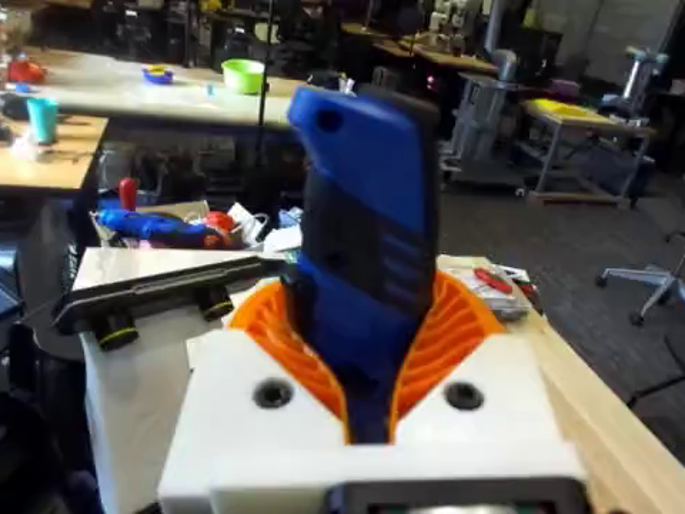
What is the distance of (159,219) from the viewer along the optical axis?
42.35 inches

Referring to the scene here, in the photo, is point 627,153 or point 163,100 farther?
point 627,153

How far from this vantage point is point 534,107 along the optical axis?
3621mm

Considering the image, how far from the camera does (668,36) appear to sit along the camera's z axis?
4061 millimetres

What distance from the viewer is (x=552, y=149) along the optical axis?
11.609ft

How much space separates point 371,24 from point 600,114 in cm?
222.3

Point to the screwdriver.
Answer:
(368,214)

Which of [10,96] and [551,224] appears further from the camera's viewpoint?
[551,224]

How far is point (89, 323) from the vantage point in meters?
0.264

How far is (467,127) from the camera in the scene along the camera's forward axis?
372.9 centimetres

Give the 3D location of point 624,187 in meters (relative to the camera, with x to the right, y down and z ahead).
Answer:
(2.065, -0.508, 3.777)

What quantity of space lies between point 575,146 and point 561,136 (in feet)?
1.738

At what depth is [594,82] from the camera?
438.6 cm

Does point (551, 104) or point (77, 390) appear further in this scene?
point (551, 104)

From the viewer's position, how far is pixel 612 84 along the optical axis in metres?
4.320

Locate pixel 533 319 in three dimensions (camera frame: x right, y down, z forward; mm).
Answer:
(326, 106, 888)

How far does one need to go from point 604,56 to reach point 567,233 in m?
2.140

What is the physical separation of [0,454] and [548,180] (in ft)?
13.164
